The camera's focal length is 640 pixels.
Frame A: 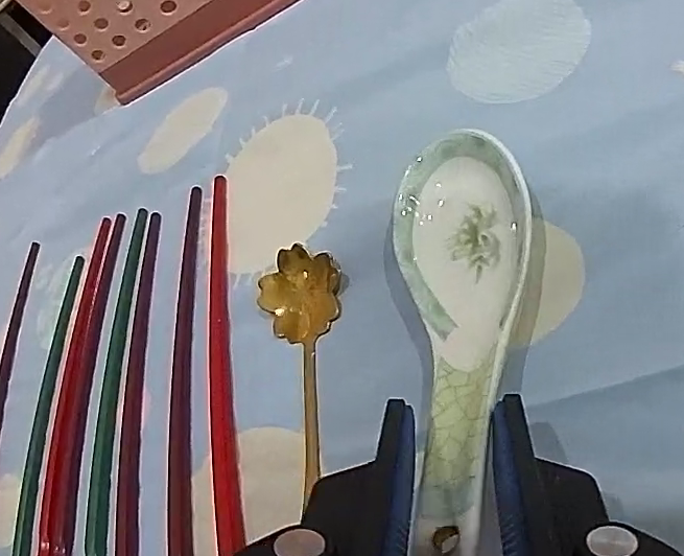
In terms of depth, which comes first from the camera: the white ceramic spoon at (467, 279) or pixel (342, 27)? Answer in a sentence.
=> Between the white ceramic spoon at (467, 279) and pixel (342, 27), the one that comes first in depth is the white ceramic spoon at (467, 279).
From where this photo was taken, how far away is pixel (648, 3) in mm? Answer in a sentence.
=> The distance from the camera to pixel (648, 3) is 168 mm.
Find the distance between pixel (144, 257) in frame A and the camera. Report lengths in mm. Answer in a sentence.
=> Pixel (144, 257) in frame A lies at roughly 252 mm from the camera.
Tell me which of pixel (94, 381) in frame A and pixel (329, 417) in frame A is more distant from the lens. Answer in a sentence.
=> Given pixel (94, 381) in frame A and pixel (329, 417) in frame A, the farther one from the lens is pixel (94, 381) in frame A.
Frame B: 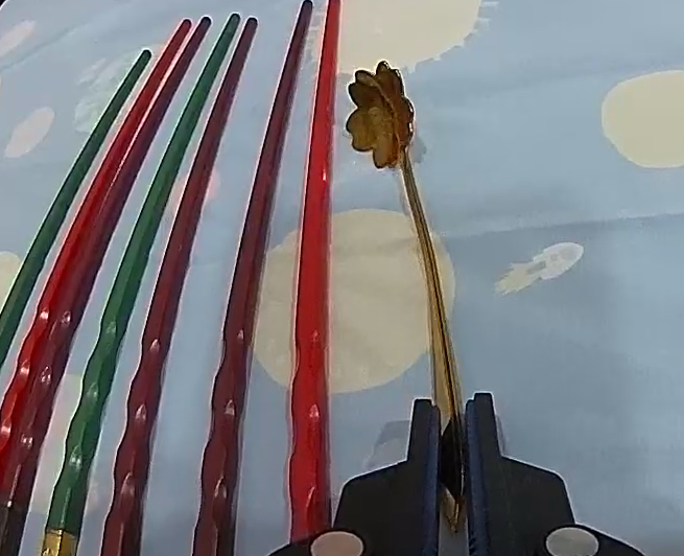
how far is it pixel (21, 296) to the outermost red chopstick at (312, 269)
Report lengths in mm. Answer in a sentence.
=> Pixel (21, 296) and the outermost red chopstick at (312, 269) are 115 mm apart.
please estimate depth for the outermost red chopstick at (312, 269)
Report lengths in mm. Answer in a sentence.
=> The distance from the camera to the outermost red chopstick at (312, 269) is 163 mm.
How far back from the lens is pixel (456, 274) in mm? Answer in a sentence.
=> The distance from the camera to pixel (456, 274) is 147 mm.
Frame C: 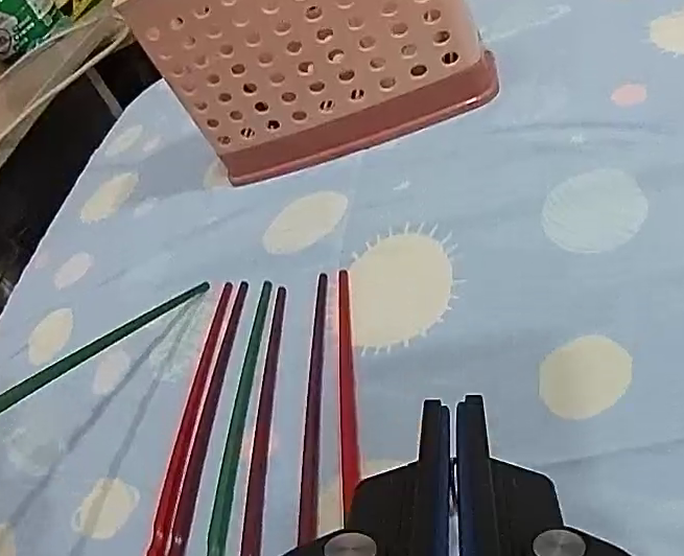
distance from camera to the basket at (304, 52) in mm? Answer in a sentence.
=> From the lens, the basket at (304, 52) is about 345 mm away.
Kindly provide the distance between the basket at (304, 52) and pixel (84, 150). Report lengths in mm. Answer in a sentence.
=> The distance of the basket at (304, 52) from pixel (84, 150) is about 550 mm.
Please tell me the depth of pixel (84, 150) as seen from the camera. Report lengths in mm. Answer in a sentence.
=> The camera sees pixel (84, 150) at a depth of 792 mm.
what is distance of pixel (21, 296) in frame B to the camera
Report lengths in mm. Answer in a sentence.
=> Pixel (21, 296) in frame B sits 207 mm from the camera.
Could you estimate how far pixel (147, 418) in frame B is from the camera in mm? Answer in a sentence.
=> From where the picture was taken, pixel (147, 418) in frame B is about 157 mm away.
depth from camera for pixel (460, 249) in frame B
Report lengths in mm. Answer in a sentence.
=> Seen from the camera, pixel (460, 249) in frame B lies at a depth of 150 mm.
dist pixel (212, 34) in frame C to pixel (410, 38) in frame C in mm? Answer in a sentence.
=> Measured point to point, pixel (212, 34) in frame C and pixel (410, 38) in frame C are 111 mm apart.
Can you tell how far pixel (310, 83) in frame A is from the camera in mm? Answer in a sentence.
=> From the lens, pixel (310, 83) in frame A is about 242 mm away.
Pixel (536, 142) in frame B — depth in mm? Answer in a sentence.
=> The camera sees pixel (536, 142) in frame B at a depth of 158 mm.
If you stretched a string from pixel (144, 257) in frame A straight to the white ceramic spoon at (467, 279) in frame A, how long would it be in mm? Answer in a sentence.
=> The estimated distance from the white ceramic spoon at (467, 279) in frame A to pixel (144, 257) in frame A is 147 mm.
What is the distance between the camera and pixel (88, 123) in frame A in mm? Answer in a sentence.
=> Along the camera's viewing axis, pixel (88, 123) in frame A is 367 mm out.
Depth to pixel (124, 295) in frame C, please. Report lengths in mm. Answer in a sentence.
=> The z-distance from the camera to pixel (124, 295) in frame C is 403 mm.
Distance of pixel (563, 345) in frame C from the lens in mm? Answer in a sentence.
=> The camera sees pixel (563, 345) in frame C at a depth of 234 mm.
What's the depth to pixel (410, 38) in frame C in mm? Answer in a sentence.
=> Looking through the camera, pixel (410, 38) in frame C is about 335 mm away.
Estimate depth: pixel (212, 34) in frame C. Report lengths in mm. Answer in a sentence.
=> The range from the camera to pixel (212, 34) in frame C is 344 mm.
